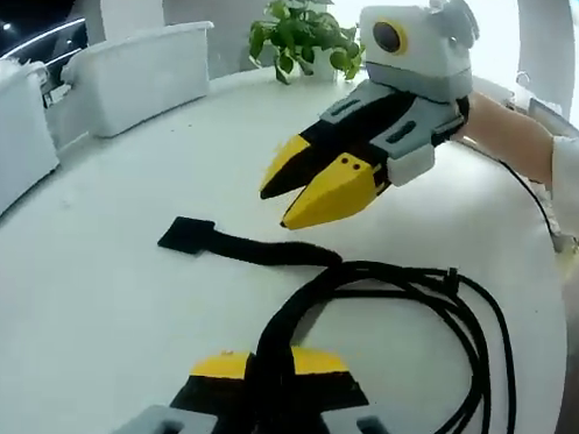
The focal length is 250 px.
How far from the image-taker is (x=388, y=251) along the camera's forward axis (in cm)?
17.3

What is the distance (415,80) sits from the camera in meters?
0.129

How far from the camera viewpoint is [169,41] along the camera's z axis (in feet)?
1.469

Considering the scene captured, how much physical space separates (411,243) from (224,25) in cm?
332.0

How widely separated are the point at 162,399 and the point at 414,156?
19.5 centimetres

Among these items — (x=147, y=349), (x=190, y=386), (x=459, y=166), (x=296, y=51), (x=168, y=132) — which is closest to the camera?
(x=190, y=386)

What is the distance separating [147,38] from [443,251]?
674 mm

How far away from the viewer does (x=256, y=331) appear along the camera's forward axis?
131mm

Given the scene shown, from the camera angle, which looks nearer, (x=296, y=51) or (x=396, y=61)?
(x=396, y=61)

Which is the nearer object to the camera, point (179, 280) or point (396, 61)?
point (396, 61)

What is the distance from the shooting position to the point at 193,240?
187mm

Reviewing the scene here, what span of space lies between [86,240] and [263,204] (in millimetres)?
194

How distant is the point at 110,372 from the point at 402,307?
0.631 ft

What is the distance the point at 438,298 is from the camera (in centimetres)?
13.7

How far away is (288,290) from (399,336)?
2.99 inches

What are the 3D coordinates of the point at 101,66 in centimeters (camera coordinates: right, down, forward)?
(-39.2, -33.6, 33.9)

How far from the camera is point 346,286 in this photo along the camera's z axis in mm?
152

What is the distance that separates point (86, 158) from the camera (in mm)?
392

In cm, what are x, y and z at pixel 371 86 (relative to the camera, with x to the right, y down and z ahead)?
(6.7, -10.5, 17.1)

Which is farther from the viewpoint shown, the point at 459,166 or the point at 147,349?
the point at 459,166

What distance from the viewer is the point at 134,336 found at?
123mm

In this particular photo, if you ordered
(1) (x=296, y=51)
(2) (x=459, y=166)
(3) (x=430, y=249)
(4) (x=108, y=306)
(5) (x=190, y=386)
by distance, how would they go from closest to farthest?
(5) (x=190, y=386) → (4) (x=108, y=306) → (3) (x=430, y=249) → (2) (x=459, y=166) → (1) (x=296, y=51)

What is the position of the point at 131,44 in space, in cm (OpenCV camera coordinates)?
(-34.4, -40.1, 36.7)
